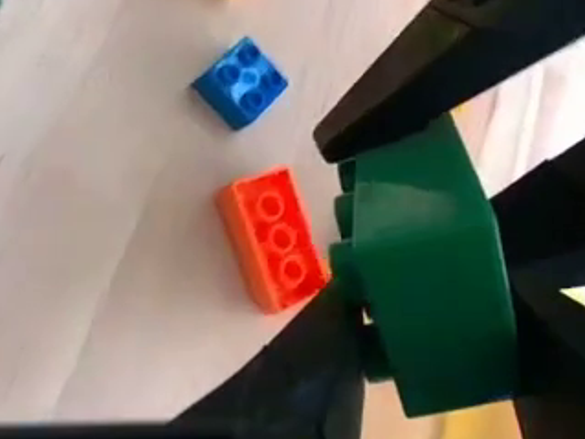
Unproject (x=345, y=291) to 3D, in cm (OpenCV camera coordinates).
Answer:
(0.8, 1.1, 9.1)

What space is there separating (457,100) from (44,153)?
0.198m

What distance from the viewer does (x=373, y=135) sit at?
120mm

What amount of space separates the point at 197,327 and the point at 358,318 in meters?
0.207

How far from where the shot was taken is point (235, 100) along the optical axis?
289mm

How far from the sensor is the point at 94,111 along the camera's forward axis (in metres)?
0.272

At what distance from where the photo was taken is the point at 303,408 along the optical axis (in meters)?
0.061

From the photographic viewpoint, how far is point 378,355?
0.096 meters

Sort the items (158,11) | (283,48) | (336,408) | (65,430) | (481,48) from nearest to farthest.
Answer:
(65,430) < (336,408) < (481,48) < (158,11) < (283,48)

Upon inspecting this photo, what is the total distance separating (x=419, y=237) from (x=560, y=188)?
0.274 ft

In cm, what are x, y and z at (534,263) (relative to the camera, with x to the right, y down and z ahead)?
(5.5, 1.0, 13.1)

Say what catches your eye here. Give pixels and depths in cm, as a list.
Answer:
- green block [424,261]: 8.7 cm

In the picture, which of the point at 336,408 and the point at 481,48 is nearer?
the point at 336,408

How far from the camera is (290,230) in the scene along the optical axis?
0.292m

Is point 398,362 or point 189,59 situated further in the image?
point 189,59

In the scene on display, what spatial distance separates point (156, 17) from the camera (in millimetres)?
292

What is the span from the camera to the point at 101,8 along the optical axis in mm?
280

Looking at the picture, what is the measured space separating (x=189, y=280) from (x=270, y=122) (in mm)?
93
